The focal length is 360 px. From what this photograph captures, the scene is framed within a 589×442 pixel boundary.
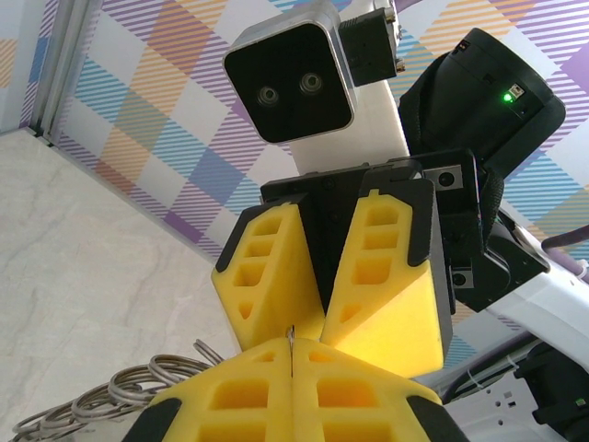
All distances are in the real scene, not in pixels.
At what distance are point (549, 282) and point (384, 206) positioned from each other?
7.96 inches

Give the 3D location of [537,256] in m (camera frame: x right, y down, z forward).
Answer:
(0.170, 0.023, 0.245)

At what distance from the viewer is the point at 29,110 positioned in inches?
26.39

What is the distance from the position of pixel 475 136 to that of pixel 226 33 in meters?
0.500

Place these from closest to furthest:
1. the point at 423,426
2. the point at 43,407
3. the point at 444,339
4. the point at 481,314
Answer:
the point at 423,426 → the point at 444,339 → the point at 43,407 → the point at 481,314

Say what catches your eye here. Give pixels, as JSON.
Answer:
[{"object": "keyring", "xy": [292, 340]}]

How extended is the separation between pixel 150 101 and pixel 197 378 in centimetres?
68.0

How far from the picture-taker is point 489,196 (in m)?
0.206

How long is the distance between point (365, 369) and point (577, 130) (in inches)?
25.01

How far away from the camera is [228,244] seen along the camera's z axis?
136 millimetres

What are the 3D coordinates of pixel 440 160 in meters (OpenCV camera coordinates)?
(0.062, -0.025, 0.148)

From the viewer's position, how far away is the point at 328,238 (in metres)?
0.165

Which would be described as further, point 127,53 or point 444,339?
point 127,53

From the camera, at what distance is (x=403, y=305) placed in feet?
0.305

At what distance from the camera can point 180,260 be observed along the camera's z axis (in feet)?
2.197

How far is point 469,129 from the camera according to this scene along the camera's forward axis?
0.189 meters

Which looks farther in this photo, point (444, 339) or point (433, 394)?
point (444, 339)

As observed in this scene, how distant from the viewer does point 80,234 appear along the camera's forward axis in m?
0.581
